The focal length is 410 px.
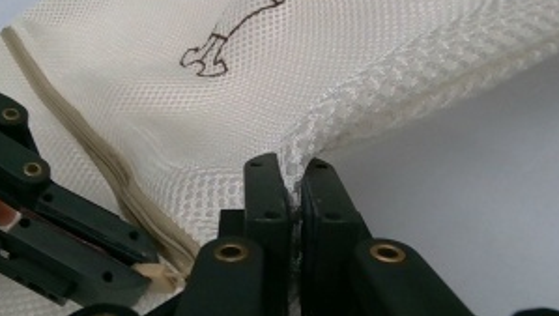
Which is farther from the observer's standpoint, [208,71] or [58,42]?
[58,42]

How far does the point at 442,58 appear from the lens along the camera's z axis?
0.397 ft

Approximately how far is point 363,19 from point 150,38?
139 millimetres

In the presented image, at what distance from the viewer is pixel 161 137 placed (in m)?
0.206

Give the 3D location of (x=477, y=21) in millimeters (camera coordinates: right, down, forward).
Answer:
(61, -42, 132)

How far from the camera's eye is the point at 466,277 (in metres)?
0.148

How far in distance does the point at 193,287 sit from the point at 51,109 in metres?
0.223

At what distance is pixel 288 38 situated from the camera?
0.229 metres

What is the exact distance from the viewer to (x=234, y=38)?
23.9cm

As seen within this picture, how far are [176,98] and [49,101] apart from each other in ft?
0.288

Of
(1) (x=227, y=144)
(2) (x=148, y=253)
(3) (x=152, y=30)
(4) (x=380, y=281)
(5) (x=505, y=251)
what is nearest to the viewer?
(4) (x=380, y=281)

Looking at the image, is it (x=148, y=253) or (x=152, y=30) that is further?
(x=152, y=30)

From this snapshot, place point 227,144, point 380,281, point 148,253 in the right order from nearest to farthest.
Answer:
point 380,281 < point 148,253 < point 227,144

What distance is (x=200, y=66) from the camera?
237 mm

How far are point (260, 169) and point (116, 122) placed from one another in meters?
0.148

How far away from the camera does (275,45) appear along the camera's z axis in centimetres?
22.9

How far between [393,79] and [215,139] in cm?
10.7

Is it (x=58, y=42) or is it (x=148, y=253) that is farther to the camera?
(x=58, y=42)

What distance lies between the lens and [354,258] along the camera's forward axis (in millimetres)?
70

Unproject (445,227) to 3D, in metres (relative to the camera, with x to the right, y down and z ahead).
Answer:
(0.064, 0.027, 0.161)

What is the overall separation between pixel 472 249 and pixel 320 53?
0.121 meters

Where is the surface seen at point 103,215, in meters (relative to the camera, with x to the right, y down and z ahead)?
(-0.047, 0.016, 0.106)

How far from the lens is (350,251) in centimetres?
7.6
